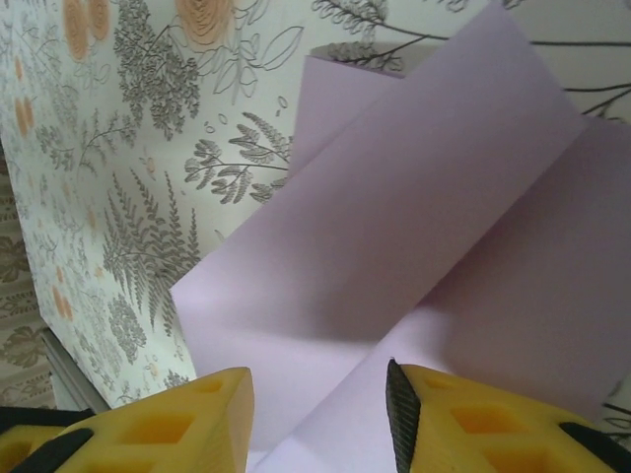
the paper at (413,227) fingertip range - 1.7in
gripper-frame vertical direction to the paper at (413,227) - up
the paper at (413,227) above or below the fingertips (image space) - above
